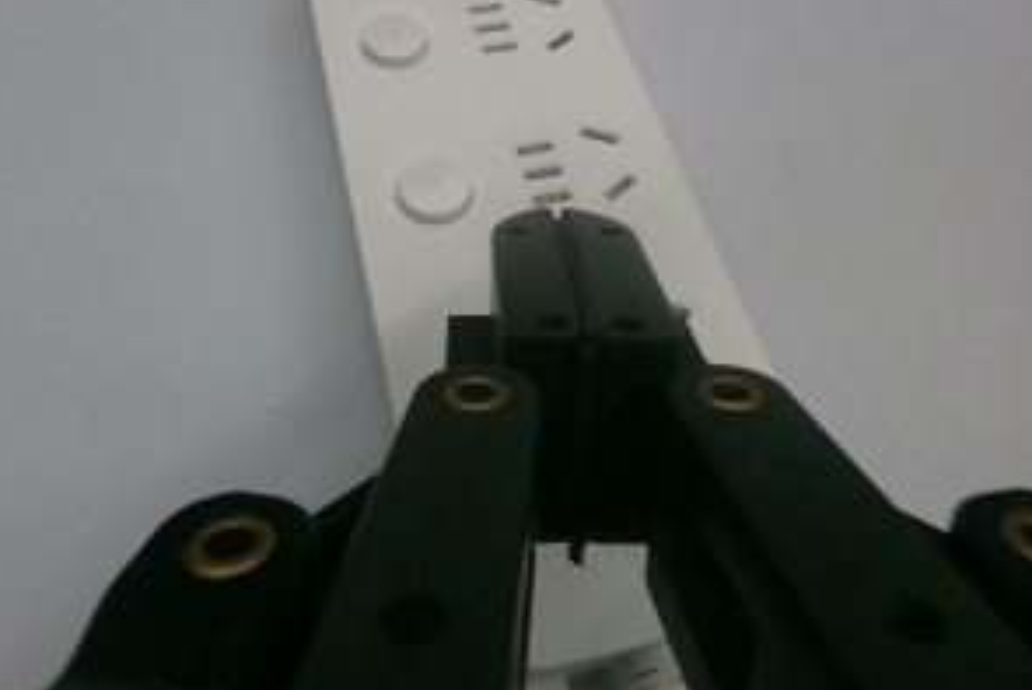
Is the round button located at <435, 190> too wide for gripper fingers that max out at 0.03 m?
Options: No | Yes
No

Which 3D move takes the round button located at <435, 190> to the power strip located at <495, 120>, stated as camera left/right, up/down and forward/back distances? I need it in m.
0.012 m right, 0.017 m up, 0.011 m forward

